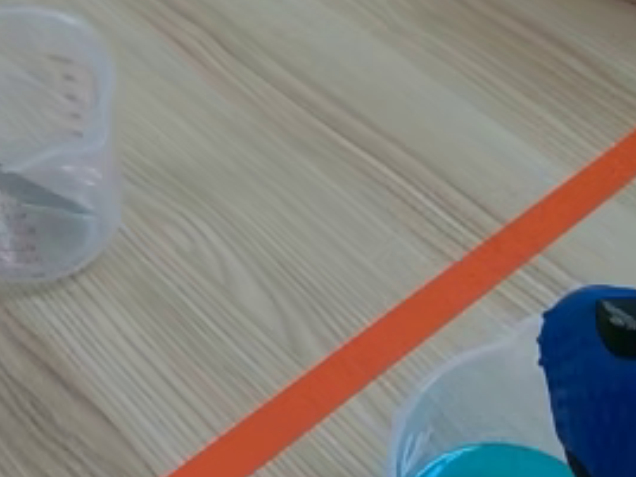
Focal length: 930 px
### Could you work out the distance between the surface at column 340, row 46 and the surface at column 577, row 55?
12.7 cm

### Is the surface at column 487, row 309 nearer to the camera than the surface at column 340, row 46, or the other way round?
the surface at column 487, row 309

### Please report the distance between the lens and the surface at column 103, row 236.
39.5 cm

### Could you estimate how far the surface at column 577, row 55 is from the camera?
51.3 cm

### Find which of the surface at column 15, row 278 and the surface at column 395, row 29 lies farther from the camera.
the surface at column 395, row 29

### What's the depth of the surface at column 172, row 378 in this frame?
37.1 cm

